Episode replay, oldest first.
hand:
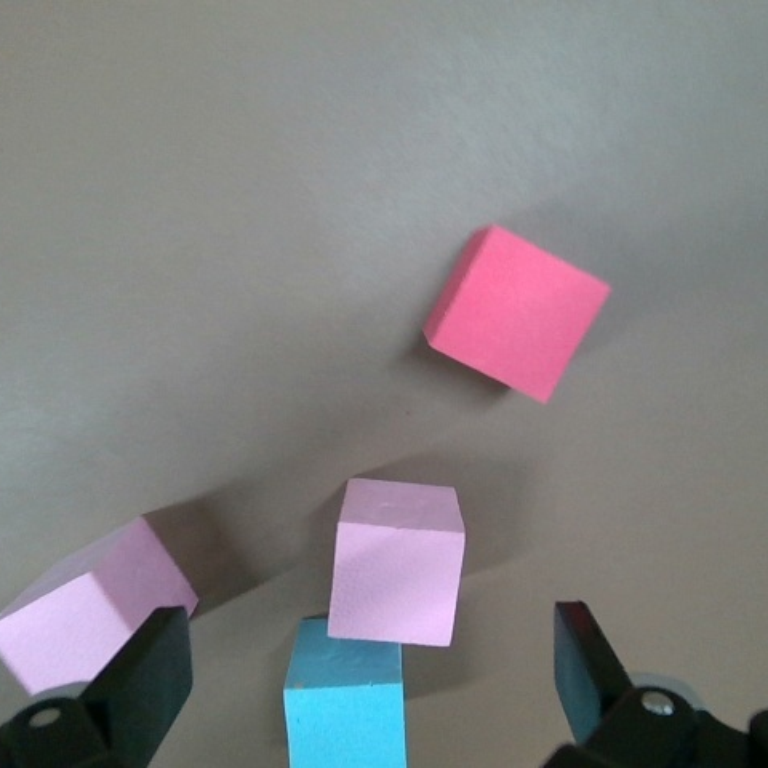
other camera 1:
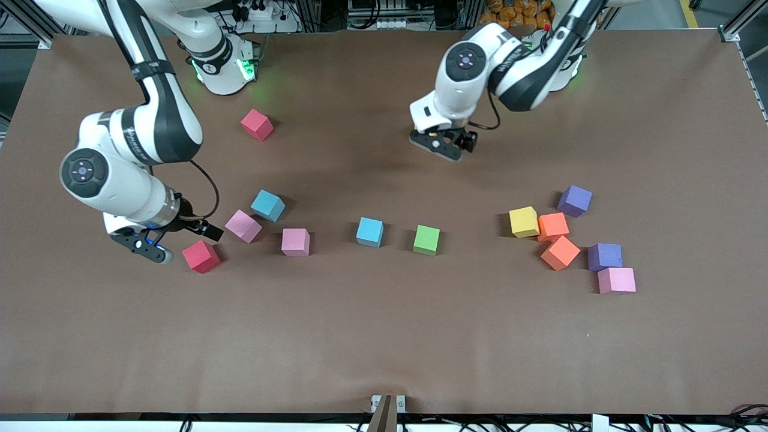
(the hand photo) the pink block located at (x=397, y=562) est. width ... 59 millimetres
